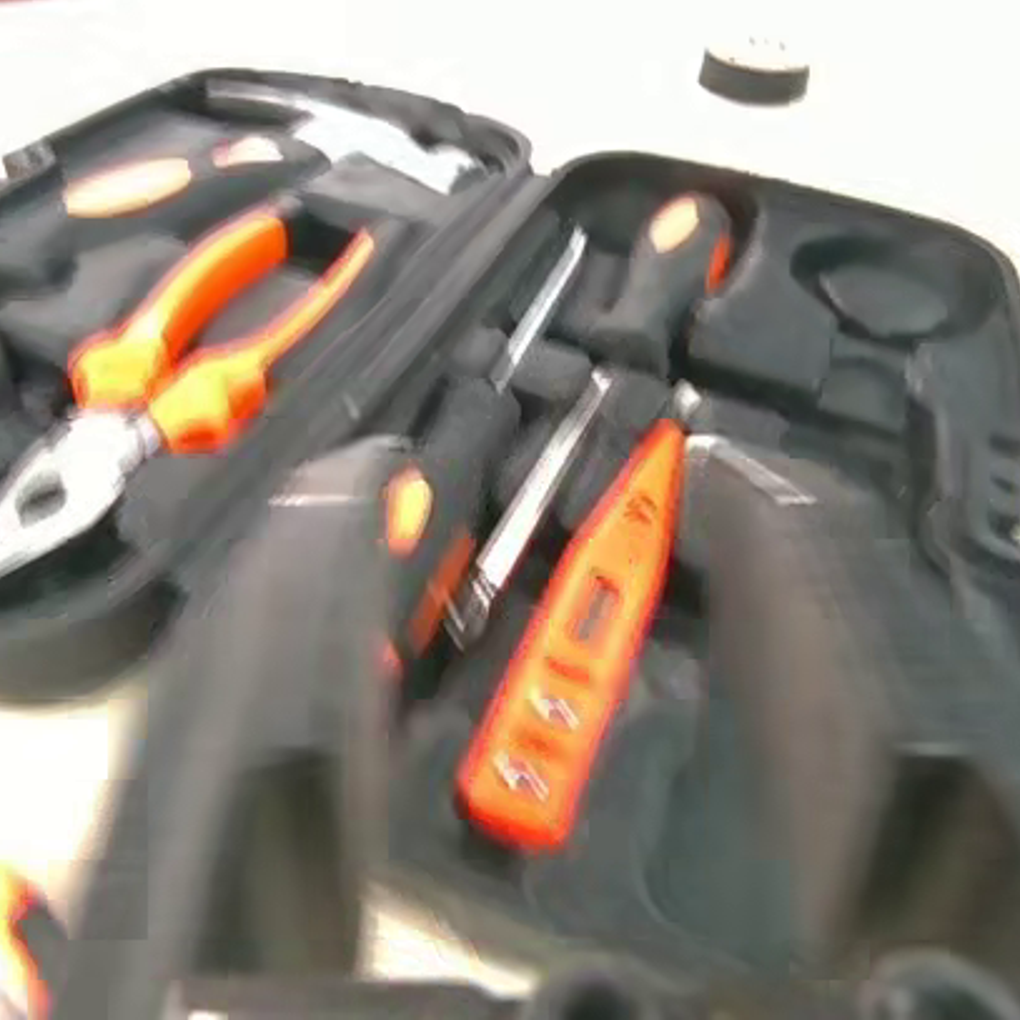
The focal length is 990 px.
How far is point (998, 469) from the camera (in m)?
0.21
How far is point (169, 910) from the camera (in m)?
0.08
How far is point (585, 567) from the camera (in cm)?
18.9
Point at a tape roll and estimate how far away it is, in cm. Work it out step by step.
Pixel: (750, 68)
Edge pixels: (702, 71), (808, 71)
Span in the image = 808 - 702 = 106 px
True span ≈ 4.7 cm
Depth = focal length · true span / span in the image = 990 · 4.7 / 106 = 43.9 cm
